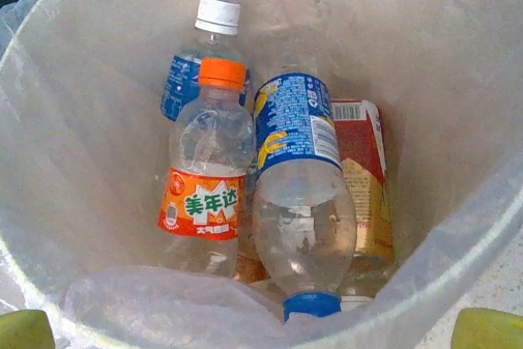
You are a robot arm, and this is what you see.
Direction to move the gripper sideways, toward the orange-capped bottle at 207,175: left.
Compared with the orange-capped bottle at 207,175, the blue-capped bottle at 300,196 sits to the right in the photo.
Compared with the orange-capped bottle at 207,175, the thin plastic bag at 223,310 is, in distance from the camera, closer.
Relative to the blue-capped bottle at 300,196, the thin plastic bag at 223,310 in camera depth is closer.
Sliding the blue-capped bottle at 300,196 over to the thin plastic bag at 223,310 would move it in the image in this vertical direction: down.
